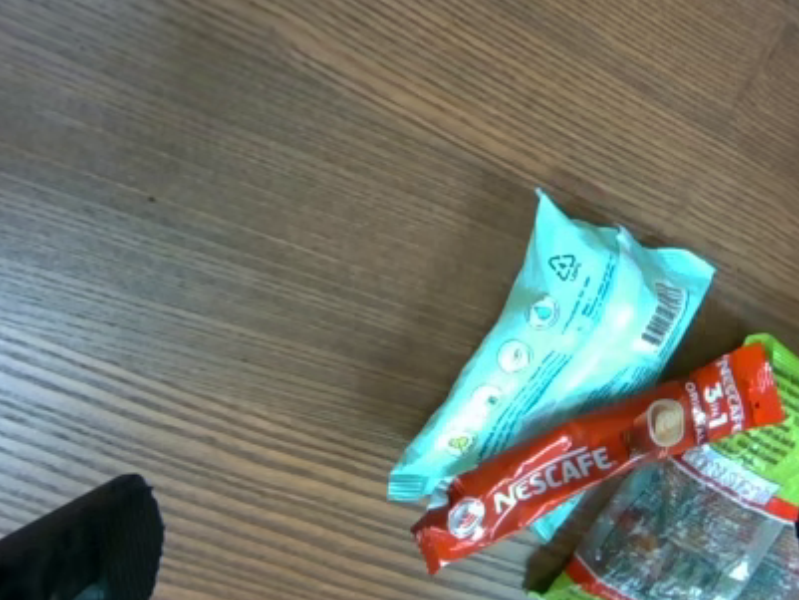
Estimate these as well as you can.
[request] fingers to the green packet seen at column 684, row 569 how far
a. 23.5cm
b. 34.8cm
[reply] a. 23.5cm
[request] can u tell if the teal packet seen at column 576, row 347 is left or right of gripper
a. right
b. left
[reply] a. right
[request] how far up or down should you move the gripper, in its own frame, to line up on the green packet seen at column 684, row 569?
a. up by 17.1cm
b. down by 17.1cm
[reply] b. down by 17.1cm
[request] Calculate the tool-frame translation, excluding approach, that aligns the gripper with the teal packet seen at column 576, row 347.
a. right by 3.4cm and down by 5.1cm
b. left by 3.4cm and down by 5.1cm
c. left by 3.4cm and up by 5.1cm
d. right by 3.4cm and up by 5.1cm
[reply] a. right by 3.4cm and down by 5.1cm
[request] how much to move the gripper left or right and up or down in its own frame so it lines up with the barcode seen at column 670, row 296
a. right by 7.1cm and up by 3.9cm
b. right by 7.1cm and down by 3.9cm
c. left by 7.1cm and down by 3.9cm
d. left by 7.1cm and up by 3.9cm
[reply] b. right by 7.1cm and down by 3.9cm
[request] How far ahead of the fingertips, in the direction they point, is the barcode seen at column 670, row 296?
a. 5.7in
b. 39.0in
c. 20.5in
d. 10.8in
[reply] a. 5.7in
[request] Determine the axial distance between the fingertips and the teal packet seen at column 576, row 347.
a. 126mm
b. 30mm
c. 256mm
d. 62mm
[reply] a. 126mm
